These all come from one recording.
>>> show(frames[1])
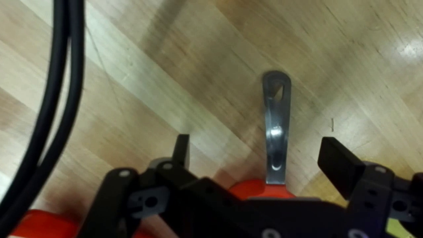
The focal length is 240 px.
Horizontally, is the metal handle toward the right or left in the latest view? right
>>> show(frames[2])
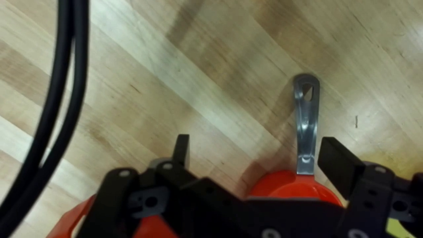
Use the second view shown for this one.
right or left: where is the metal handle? right
